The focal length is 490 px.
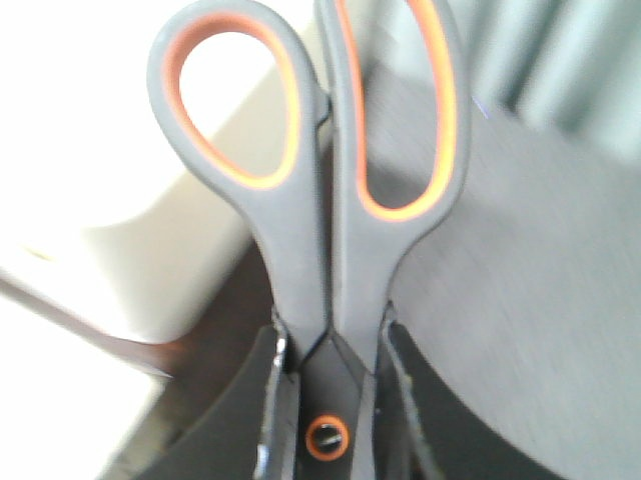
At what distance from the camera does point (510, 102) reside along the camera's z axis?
62.0 cm

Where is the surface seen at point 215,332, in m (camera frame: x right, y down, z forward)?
(-0.048, 0.046, 0.218)

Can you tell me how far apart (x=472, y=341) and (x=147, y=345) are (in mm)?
316

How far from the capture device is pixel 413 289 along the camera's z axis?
45.9 centimetres

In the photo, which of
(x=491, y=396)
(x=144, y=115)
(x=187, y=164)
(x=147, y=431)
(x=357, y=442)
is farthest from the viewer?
(x=491, y=396)

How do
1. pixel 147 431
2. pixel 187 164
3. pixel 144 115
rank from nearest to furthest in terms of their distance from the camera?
pixel 187 164 → pixel 144 115 → pixel 147 431

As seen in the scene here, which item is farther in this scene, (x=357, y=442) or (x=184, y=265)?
(x=184, y=265)

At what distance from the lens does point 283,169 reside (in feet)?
0.314

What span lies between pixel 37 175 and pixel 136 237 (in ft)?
0.115

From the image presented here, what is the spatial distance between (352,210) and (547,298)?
1.429ft

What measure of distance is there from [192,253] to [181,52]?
9.1 centimetres

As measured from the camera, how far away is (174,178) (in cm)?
15.0

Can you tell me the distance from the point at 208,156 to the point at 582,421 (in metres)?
0.421

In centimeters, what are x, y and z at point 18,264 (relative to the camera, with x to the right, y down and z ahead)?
(-11.2, 1.3, 18.1)

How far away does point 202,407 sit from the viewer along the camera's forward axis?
0.757ft

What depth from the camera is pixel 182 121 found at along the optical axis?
0.306 ft

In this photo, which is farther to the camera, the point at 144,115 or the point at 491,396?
the point at 491,396

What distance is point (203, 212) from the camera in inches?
6.50

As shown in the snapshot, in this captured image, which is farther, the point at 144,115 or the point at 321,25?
the point at 144,115

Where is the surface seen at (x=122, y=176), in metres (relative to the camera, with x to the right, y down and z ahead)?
(-0.060, -0.016, 0.146)

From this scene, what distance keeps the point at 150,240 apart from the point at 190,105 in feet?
0.171

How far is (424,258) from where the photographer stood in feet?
1.583

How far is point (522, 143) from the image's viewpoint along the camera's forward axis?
0.601 meters
